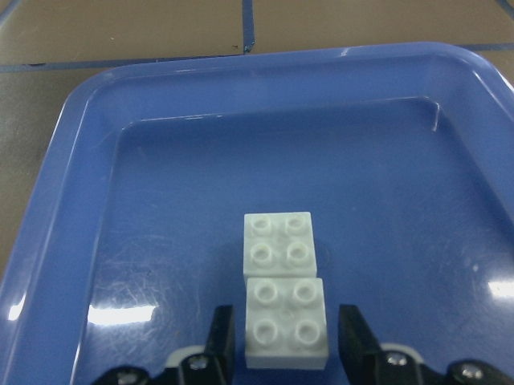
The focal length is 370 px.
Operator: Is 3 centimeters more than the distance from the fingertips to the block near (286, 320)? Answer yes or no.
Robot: Yes
